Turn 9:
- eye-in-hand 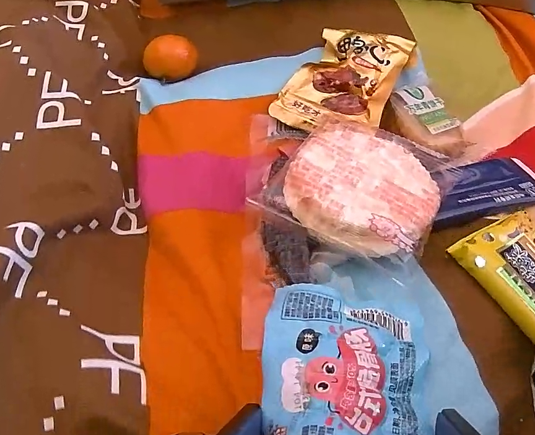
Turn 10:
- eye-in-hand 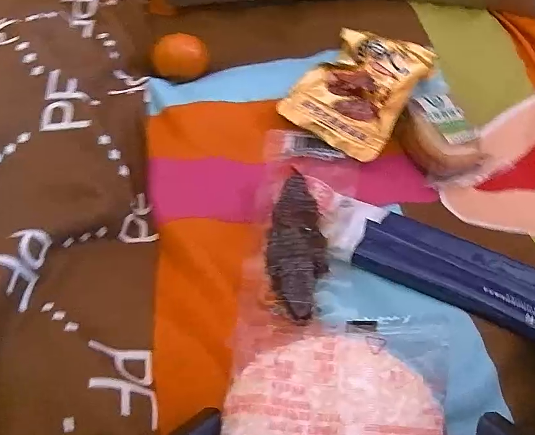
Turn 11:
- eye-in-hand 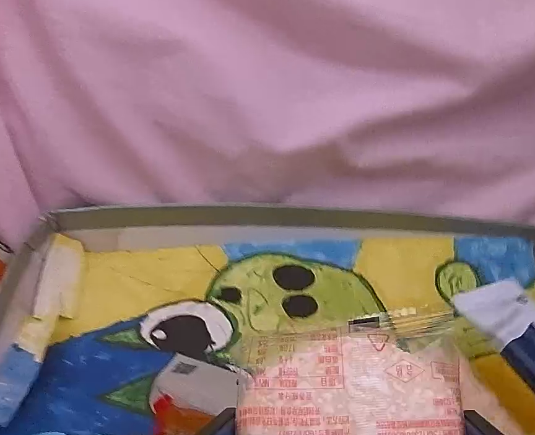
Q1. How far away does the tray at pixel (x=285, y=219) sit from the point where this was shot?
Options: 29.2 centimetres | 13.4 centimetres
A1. 29.2 centimetres

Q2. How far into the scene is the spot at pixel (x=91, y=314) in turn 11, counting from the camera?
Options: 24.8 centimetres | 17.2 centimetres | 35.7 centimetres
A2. 24.8 centimetres

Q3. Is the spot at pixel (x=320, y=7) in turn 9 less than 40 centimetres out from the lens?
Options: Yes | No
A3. Yes

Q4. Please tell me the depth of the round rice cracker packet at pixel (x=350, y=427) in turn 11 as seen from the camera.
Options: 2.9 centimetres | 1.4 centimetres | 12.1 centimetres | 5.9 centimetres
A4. 12.1 centimetres

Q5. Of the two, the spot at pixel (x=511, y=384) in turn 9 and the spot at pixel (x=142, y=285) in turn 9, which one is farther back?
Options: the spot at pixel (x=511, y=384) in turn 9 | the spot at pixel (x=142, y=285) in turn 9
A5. the spot at pixel (x=142, y=285) in turn 9

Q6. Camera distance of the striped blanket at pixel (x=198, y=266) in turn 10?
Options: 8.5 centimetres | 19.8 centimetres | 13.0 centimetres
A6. 19.8 centimetres

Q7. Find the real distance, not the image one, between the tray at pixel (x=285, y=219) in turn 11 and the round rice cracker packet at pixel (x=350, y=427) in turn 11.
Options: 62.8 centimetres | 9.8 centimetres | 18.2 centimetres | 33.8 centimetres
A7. 18.2 centimetres

